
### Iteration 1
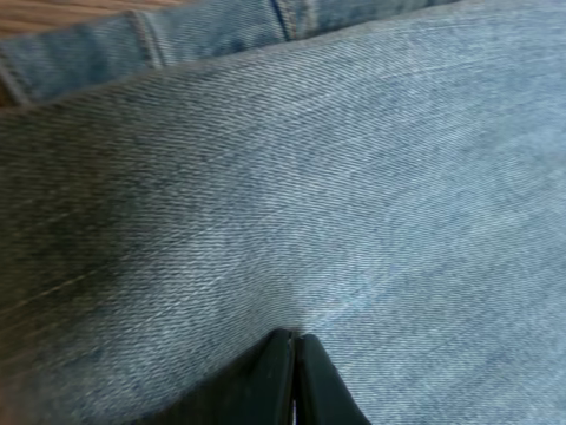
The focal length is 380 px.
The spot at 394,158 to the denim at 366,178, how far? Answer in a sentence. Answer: The distance separating the spot at 394,158 and the denim at 366,178 is roughly 14 mm.
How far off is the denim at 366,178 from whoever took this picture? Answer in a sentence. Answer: The depth of the denim at 366,178 is 130 mm.
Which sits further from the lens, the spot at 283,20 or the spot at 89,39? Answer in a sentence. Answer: Between the spot at 89,39 and the spot at 283,20, the one lying at greater depth is the spot at 283,20.
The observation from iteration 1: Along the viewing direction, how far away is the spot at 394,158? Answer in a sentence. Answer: The camera sees the spot at 394,158 at a depth of 134 mm.

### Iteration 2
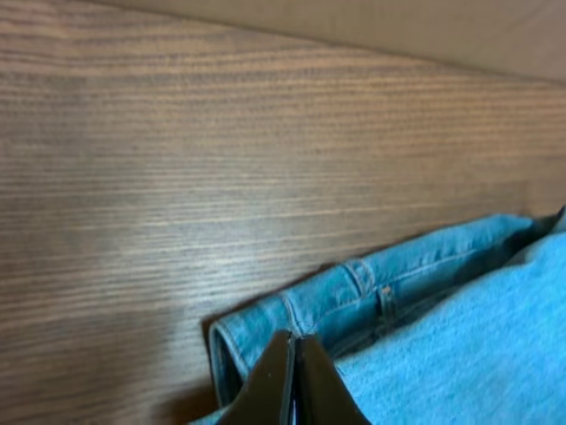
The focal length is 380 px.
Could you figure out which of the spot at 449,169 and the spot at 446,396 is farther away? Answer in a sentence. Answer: Between the spot at 449,169 and the spot at 446,396, the one lying at greater depth is the spot at 449,169.
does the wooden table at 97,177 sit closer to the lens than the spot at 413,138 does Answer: Yes.
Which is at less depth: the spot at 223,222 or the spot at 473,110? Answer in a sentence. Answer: When the spot at 223,222 and the spot at 473,110 are compared by distance to the camera, the closer is the spot at 223,222.

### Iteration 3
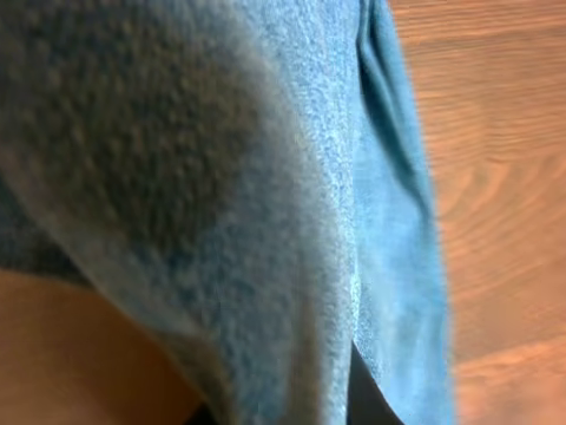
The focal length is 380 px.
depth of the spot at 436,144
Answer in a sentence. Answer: From where the picture was taken, the spot at 436,144 is about 245 mm away.
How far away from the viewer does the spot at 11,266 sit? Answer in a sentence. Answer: The spot at 11,266 appears at a camera distance of 199 mm.
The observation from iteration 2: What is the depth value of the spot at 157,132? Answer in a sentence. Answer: The camera depth at the spot at 157,132 is 210 mm.

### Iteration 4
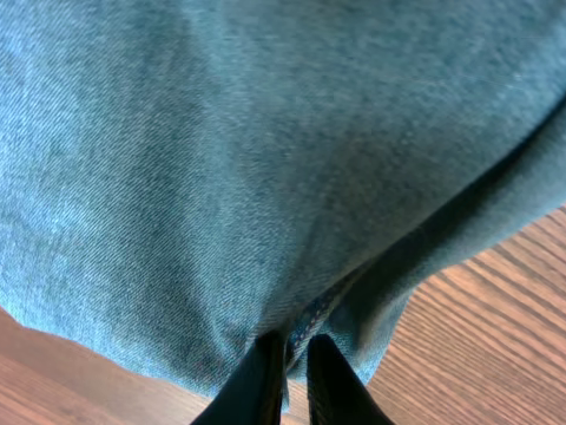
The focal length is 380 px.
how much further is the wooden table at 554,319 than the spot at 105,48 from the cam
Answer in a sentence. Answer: Taking the spot at 105,48 as the reference, the wooden table at 554,319 is farther away by 27 mm.
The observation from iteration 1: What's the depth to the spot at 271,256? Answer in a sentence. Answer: Seen from the camera, the spot at 271,256 lies at a depth of 114 mm.
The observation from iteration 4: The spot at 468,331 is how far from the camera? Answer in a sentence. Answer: The spot at 468,331 sits 167 mm from the camera.
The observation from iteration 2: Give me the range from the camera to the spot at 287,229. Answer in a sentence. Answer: Measured from the camera, the spot at 287,229 is 228 mm away.
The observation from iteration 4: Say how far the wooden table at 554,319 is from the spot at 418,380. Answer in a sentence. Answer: Measured in 3D, the distance from the wooden table at 554,319 to the spot at 418,380 is 72 mm.
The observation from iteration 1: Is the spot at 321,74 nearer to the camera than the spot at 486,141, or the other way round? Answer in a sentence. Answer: Of the spot at 486,141 and the spot at 321,74, the camera is closer to the spot at 321,74.
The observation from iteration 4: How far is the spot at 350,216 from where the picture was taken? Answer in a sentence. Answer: As far as I can tell, the spot at 350,216 is 133 mm from the camera.
